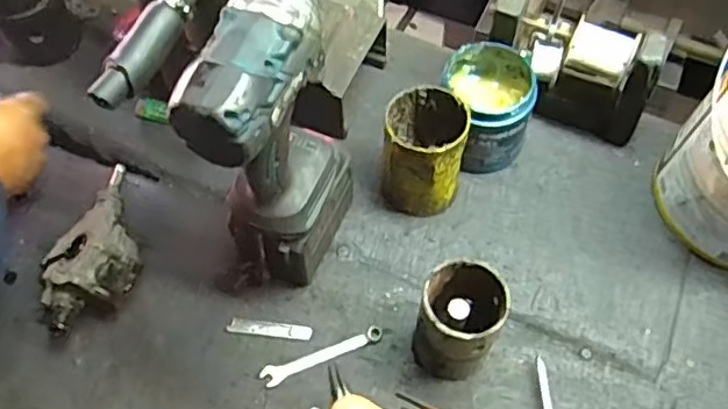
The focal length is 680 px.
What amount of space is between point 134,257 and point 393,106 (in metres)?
0.275

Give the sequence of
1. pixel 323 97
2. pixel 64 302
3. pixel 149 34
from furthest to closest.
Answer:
1. pixel 323 97
2. pixel 64 302
3. pixel 149 34

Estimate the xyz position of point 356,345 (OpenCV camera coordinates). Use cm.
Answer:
(-0.7, 12.8, 61.3)

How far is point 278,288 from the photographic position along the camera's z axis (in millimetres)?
643

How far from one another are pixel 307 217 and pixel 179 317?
0.594 ft

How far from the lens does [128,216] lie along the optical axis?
27.14 inches

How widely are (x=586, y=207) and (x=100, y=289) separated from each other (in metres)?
0.474

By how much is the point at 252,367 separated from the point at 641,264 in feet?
1.250

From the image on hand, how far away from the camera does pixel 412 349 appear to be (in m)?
0.611

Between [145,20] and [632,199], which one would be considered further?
[632,199]

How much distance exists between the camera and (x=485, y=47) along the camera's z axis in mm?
658

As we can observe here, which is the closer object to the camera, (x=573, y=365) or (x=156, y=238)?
(x=573, y=365)

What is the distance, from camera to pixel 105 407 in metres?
0.600

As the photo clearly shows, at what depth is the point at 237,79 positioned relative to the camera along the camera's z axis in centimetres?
39.7

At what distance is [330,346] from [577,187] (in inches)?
11.87

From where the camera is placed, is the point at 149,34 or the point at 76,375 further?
the point at 76,375

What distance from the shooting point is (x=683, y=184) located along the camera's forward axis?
0.633 metres

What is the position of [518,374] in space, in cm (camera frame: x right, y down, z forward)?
(13.7, 15.2, 60.5)

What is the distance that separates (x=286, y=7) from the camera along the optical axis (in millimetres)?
426

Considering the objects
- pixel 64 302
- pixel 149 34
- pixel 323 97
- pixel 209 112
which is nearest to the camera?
pixel 209 112

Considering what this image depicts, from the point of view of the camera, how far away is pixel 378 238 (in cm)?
67.0

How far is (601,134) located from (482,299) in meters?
0.247

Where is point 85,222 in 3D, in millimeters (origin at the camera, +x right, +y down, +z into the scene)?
(-265, 17, 644)
